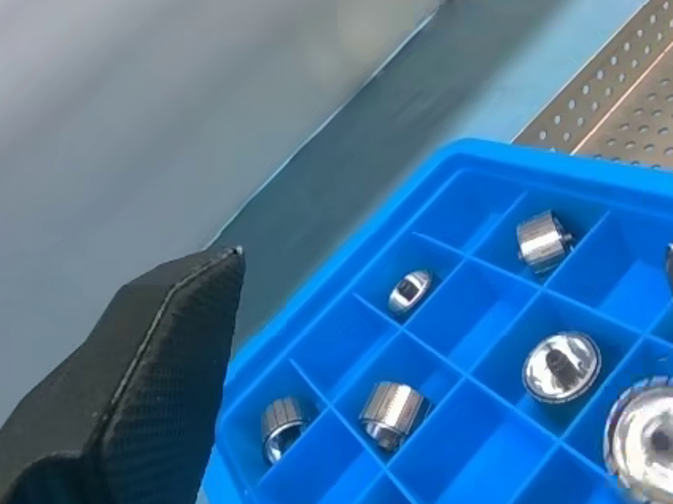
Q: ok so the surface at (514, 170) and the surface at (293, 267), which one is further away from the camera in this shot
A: the surface at (293, 267)
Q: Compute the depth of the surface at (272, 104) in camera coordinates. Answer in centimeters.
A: 64.3 cm
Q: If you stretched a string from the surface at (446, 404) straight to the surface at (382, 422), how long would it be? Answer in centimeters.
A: 3.6 cm
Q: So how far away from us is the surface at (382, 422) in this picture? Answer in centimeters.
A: 30.4 cm
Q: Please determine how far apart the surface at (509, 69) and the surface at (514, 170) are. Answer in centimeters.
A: 21.4 cm
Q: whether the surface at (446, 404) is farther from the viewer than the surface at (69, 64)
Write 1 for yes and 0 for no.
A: 0
